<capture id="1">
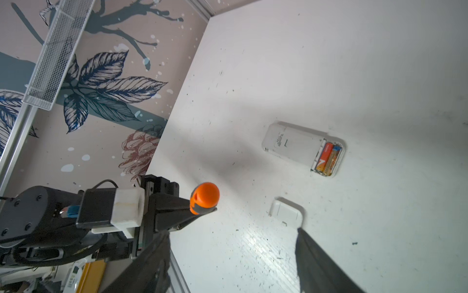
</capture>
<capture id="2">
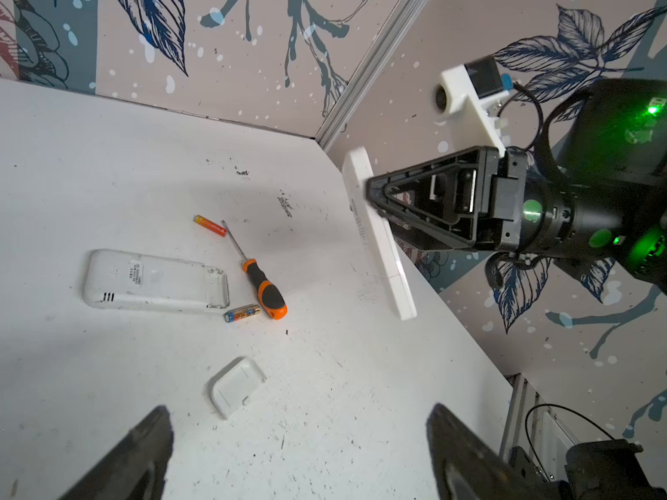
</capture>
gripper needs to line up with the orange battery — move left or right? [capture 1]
Right
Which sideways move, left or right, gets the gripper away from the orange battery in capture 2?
Right
